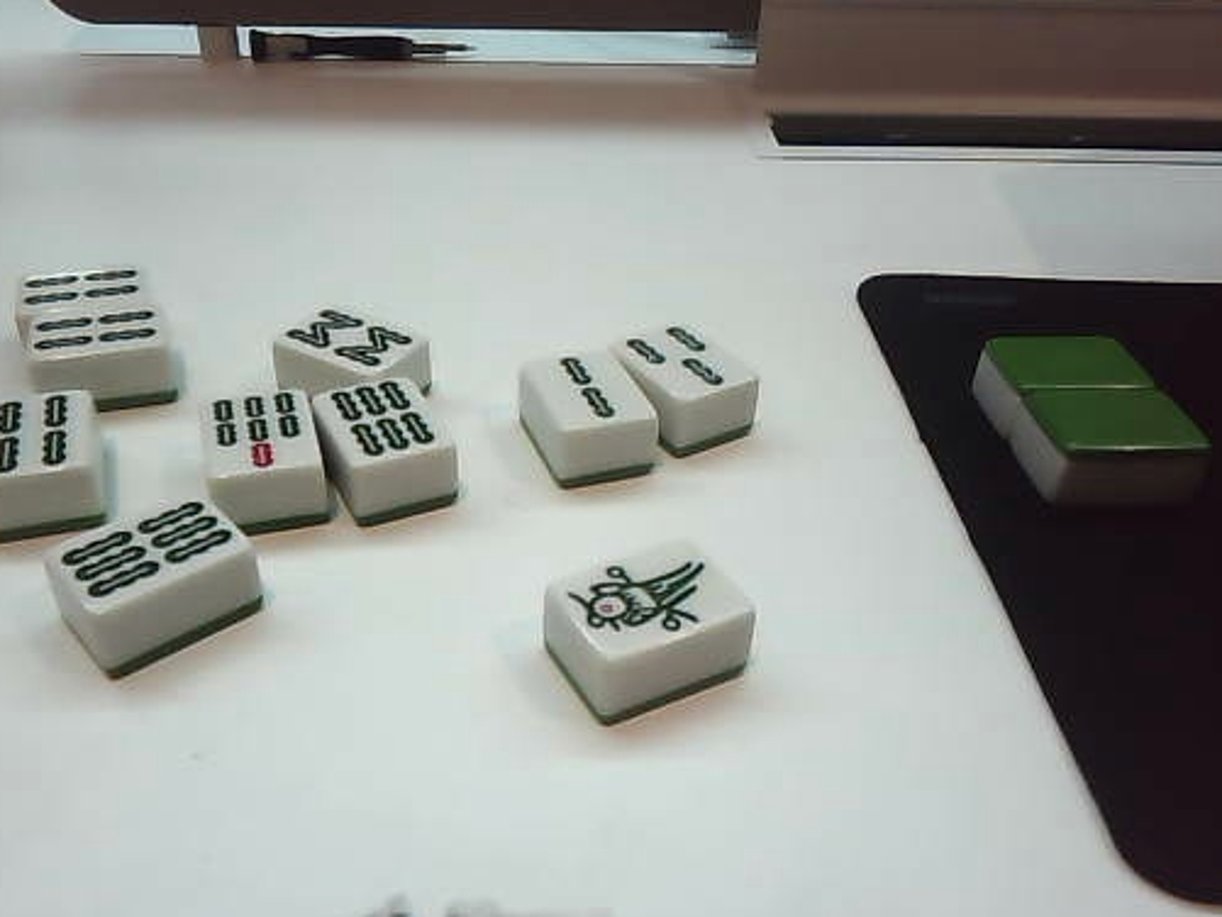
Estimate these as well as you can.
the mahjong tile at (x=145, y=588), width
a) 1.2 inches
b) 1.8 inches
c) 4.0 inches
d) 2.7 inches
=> b) 1.8 inches
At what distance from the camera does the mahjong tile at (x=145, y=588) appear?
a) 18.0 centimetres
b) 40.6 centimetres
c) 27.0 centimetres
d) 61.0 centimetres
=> c) 27.0 centimetres
